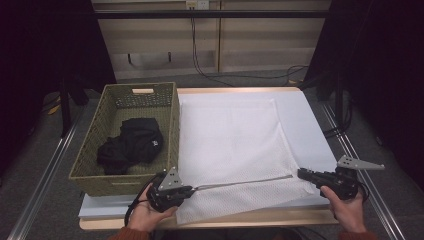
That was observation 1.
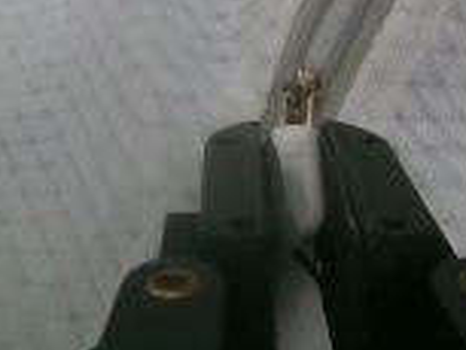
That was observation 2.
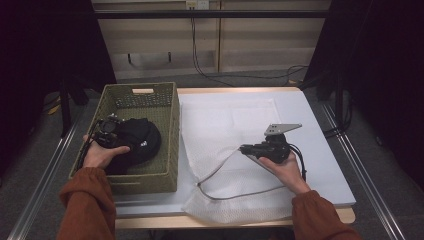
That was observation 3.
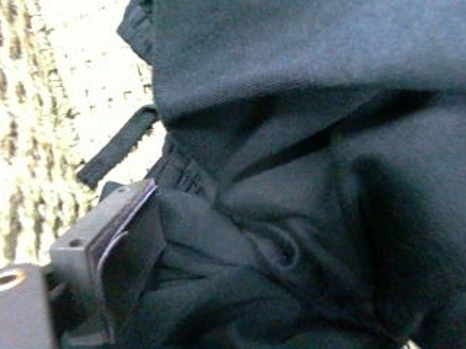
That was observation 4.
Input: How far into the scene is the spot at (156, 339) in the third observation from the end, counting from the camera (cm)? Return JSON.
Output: {"result_cm": 6.4}
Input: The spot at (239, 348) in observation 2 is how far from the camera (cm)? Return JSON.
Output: {"result_cm": 7.7}
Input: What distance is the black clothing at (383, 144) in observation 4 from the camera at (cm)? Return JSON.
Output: {"result_cm": 7.9}
